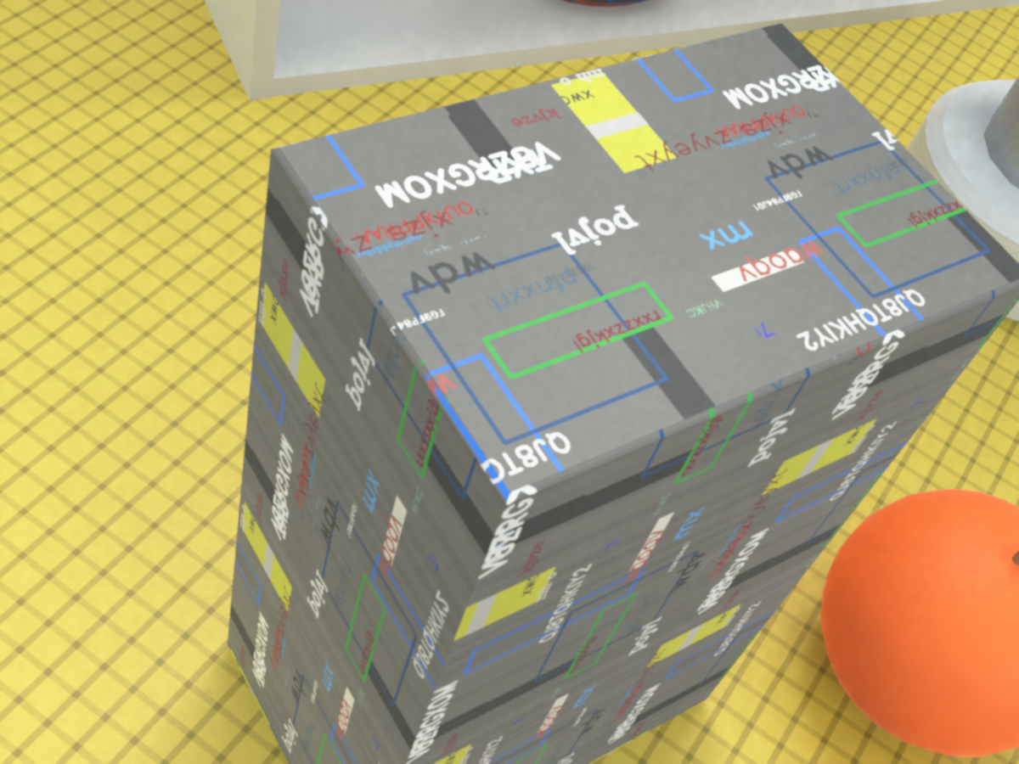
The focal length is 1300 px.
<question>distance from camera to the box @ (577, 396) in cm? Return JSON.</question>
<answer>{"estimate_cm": 16.0}</answer>
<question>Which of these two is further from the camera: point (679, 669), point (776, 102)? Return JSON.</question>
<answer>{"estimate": "point (679, 669)"}</answer>
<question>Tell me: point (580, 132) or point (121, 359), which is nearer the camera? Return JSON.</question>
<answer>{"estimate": "point (580, 132)"}</answer>
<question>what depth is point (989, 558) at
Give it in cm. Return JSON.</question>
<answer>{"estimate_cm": 28.2}</answer>
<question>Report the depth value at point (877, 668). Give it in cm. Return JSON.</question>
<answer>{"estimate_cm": 28.6}</answer>
